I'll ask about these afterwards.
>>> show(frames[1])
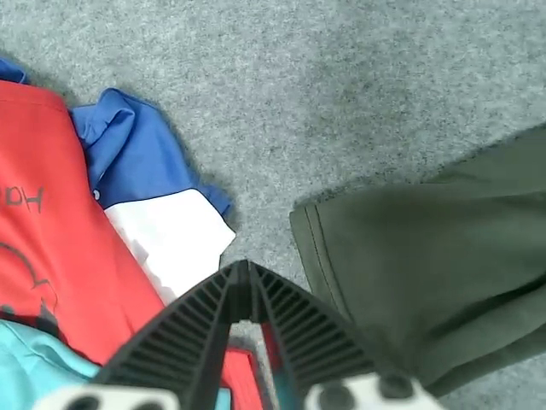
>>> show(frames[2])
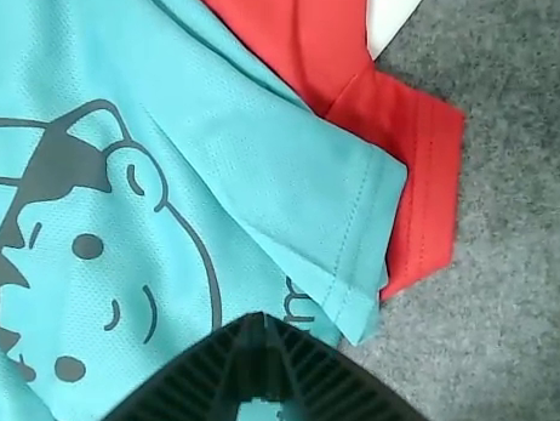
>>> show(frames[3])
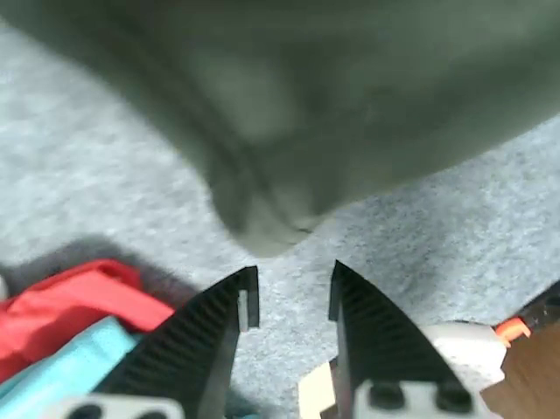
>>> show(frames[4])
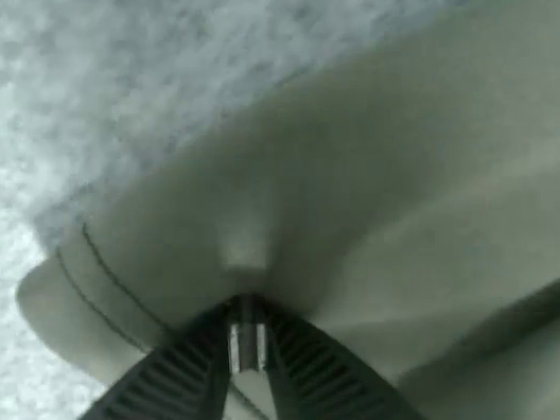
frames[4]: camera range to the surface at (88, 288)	4.1 in
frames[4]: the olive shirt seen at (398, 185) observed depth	4.0 in
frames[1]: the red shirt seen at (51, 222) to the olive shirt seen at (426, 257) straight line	9.6 in
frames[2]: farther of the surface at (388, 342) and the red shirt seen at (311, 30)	the surface at (388, 342)
